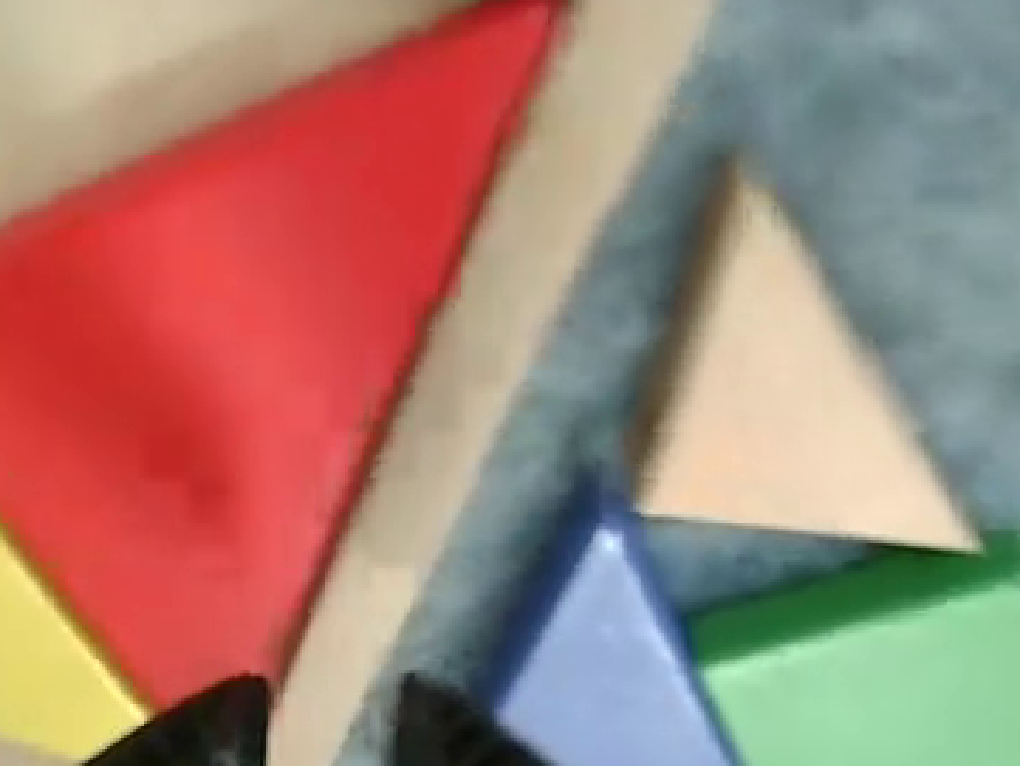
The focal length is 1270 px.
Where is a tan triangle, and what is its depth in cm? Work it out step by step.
Pixel: (789, 408)
Edges: (630, 484), (867, 346)
Span in pixels = √((867 − 630)² + (484 − 346)²) = 274 px
Real span ≈ 2.5 cm
Depth = focal length × real span / span in pixels = 1270 × 2.5 / 274 = 11.6 cm
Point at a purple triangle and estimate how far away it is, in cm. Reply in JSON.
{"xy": [623, 705], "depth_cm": 14.0}
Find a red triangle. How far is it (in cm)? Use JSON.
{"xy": [199, 408], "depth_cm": 12.0}
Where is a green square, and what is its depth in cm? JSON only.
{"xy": [891, 691], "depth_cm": 13.5}
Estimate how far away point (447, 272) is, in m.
0.110
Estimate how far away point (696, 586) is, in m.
0.141
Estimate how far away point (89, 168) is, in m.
0.115
